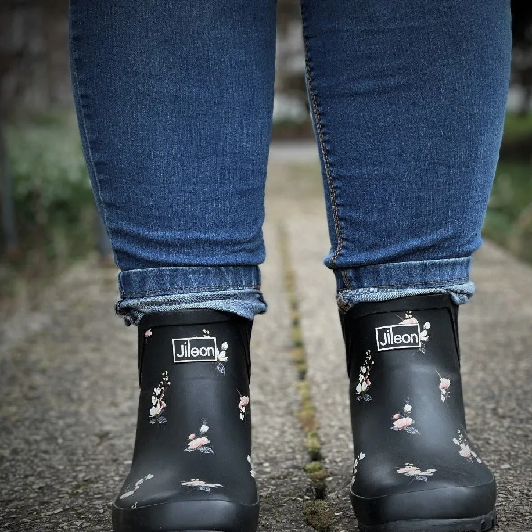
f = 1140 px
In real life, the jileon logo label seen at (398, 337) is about 34 mm long.
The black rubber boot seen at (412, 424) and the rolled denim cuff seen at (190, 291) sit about 200 mm from each other.
